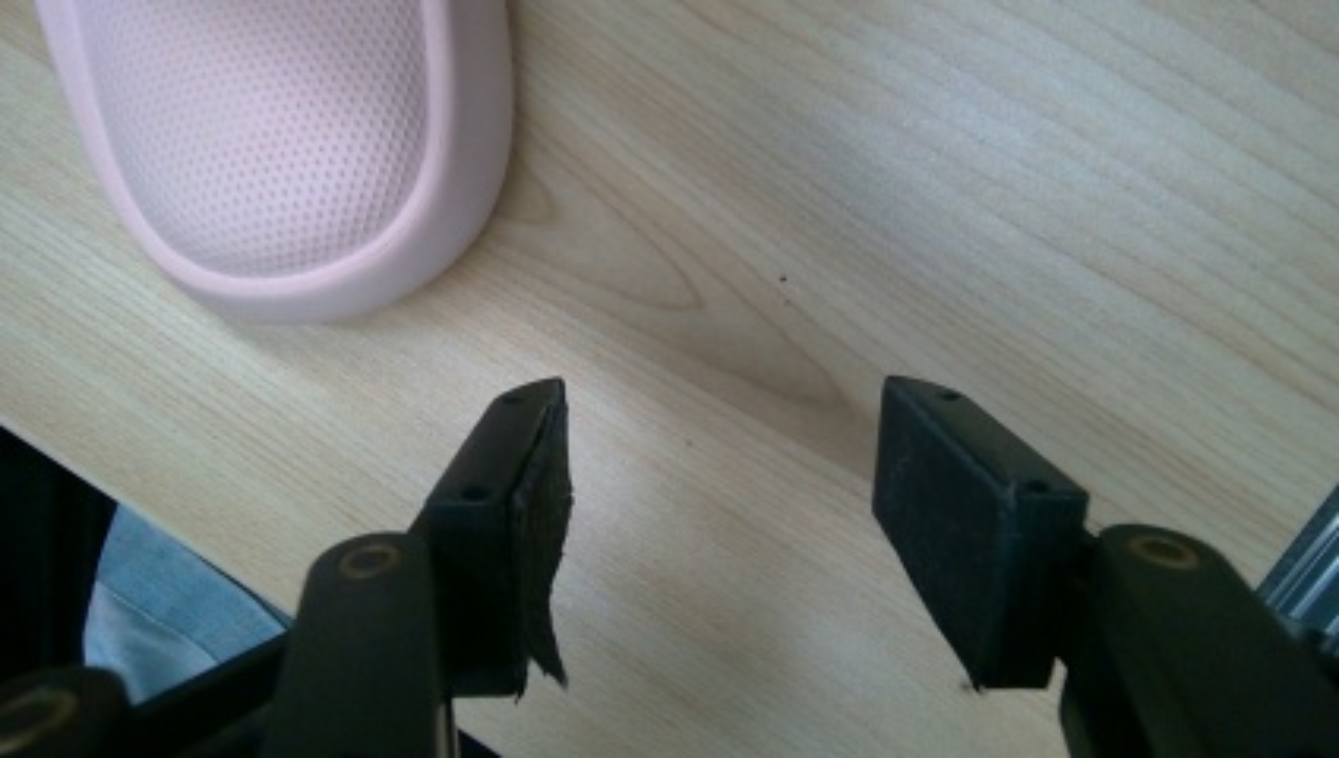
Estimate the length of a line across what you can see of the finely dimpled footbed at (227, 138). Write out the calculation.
Actual size ≈ 6.3 cm
Opposite edges: (108, 138), (424, 138)
Apparent size = 424 - 108 = 316 px
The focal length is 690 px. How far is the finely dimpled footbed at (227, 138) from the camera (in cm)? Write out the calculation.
Depth = focal length × actual size / apparent size = 690 × 6.3 / 316 = 13.8 cm
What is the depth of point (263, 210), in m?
0.130
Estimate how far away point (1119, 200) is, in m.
0.150
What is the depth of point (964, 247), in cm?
15.3
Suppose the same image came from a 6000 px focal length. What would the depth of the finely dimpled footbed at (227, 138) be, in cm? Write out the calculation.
Depth = focal length × actual size / apparent size = 6000 × 6.3 / 316 = 119.6 cm
